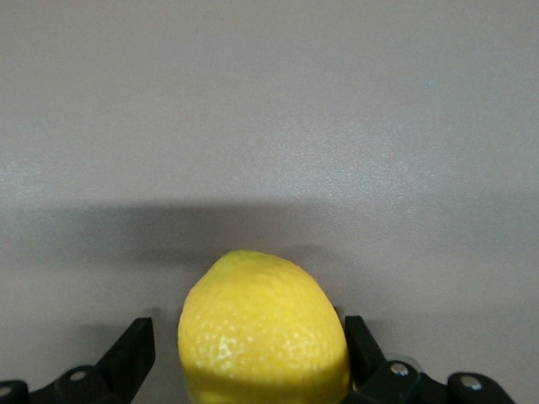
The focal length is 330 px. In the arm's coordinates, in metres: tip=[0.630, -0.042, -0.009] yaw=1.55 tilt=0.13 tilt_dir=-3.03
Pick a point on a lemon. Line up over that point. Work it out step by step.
Lemon: at (262, 332)
Where the gripper would land: (250, 321)
Error right in the image ≈ 0.009 m
Error up in the image ≈ 0.017 m (measured parallel to the ground, though from here the point appears below the landing spot)
Image right, in the arm's axes = (cos(yaw), sin(yaw)) = (cos(1.55), sin(1.55)) = (0.021, 1.000)
Image up, in the arm's axes = (-sin(yaw), cos(yaw)) = (-1.000, 0.021)
Move = error right * image right + error up * image up = 0.009 * (0.021, 1.000) + 0.017 * (-1.000, 0.021) = (-0.017, 0.009) m
Goal = tip + move = (0.630, -0.042) + (-0.017, 0.009) = (0.613, -0.033) m
Distance to move = sqrt((-0.017)^2 + 0.009^2) = 0.019 m
Lined up to begin with (within 0.02 m)? 0.019 < 0.02, so yes
